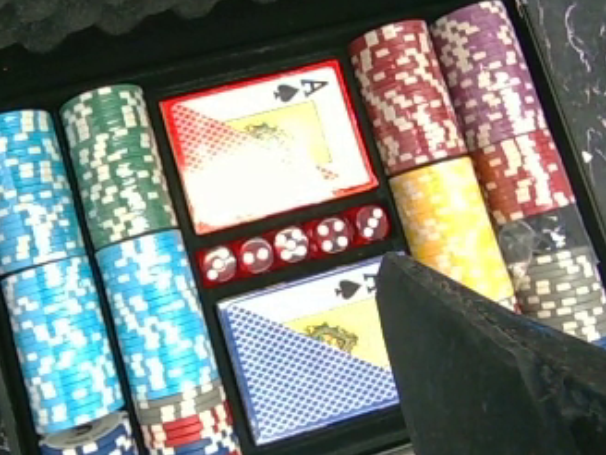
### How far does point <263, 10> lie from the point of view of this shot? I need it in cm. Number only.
33.6

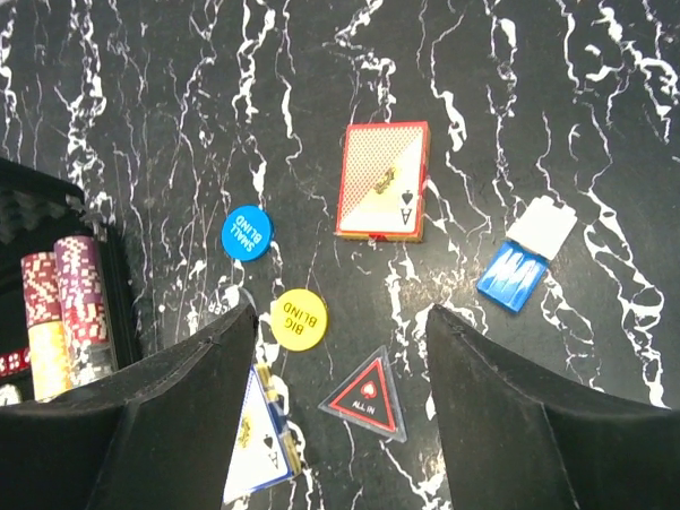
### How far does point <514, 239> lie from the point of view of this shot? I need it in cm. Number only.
28.5

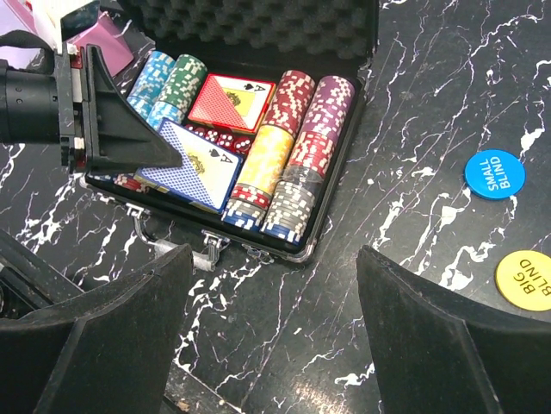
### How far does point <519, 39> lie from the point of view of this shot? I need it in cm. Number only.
35.8

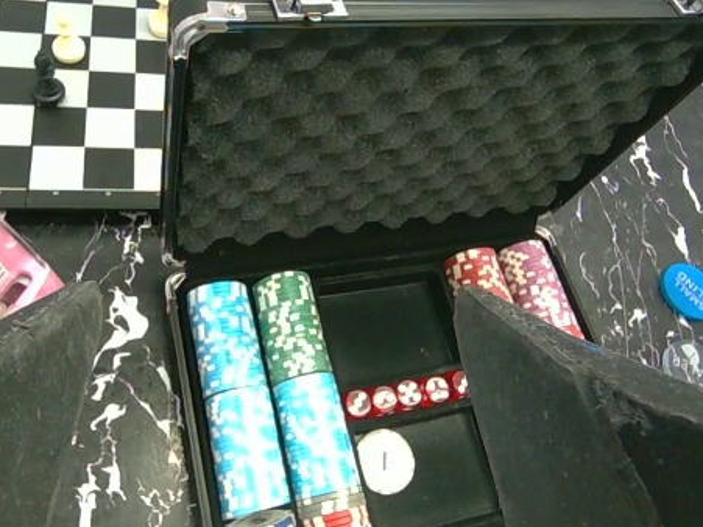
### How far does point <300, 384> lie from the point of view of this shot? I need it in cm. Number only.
37.2

